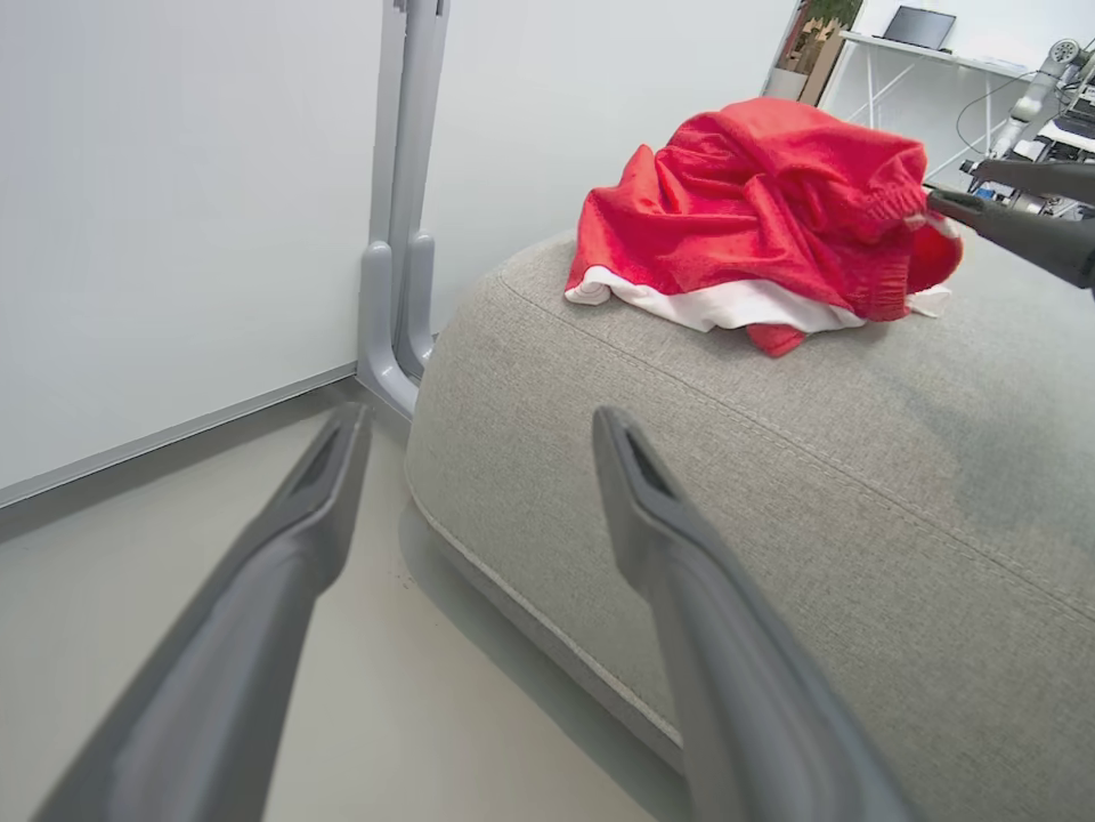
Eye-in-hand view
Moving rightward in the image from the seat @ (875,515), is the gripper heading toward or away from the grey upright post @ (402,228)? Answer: away from
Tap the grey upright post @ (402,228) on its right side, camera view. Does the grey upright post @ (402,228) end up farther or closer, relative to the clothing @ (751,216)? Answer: farther
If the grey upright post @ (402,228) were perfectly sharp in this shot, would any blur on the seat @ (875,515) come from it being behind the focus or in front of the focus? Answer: in front of the focus
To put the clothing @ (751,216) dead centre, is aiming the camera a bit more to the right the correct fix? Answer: yes
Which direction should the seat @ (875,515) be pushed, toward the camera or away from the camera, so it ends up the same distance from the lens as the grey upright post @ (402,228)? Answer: away from the camera
